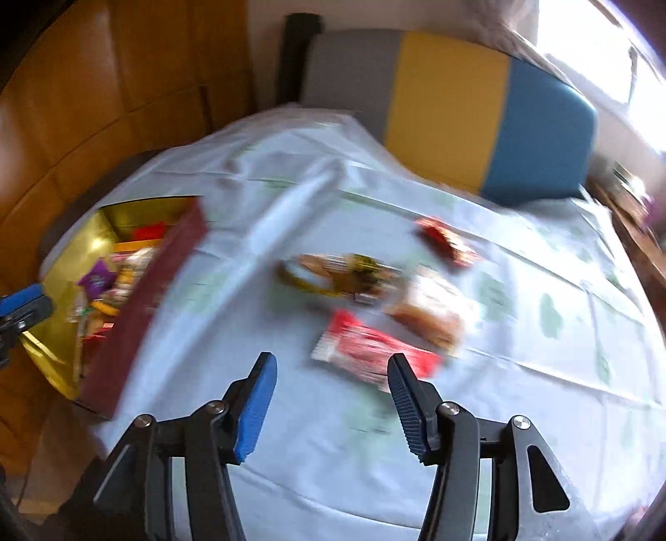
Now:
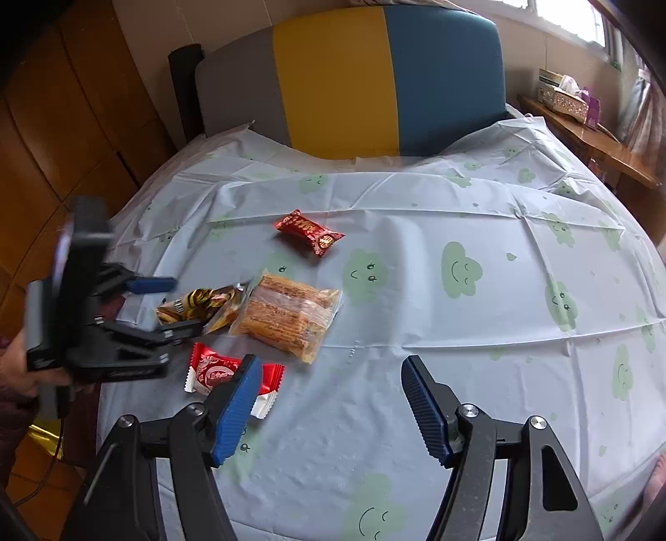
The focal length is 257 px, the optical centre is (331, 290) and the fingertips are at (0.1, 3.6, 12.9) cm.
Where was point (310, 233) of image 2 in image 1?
[453, 243]
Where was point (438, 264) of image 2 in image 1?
[538, 307]
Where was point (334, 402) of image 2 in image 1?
[470, 398]
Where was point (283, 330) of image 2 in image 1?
[443, 323]
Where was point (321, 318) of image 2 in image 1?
[468, 322]
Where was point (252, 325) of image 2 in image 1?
[413, 309]
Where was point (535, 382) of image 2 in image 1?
[581, 416]
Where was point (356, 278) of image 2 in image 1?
[487, 298]
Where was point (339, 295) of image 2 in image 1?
[478, 307]
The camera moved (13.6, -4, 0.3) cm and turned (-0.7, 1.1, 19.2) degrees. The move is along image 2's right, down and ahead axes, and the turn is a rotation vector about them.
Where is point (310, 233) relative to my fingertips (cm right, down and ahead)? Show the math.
Match in image 1: (453, 243)
Lens distortion: too large to triangulate
Depth ≈ 27.1 cm
Right of the camera ≈ -2.3 cm
Down from the camera ≈ -6.2 cm
From the fingertips = (right, down, depth) - fingertips = (-2.3, -6.2, 27.1) - (0.1, 3.6, 12.9) = (-2.4, -9.8, 14.2) cm
Between the fingers? no
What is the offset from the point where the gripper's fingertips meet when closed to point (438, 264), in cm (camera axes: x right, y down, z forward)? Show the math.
Match in image 1: (538, 307)
Lens distortion: too large to triangulate
Depth ≈ 23.9 cm
Right of the camera ≈ 10.7 cm
Down from the camera ≈ -2.6 cm
From the fingertips = (right, down, depth) - fingertips = (10.7, -2.6, 23.9) - (0.1, 3.6, 12.9) = (10.6, -6.2, 11.0) cm
Between the fingers? no
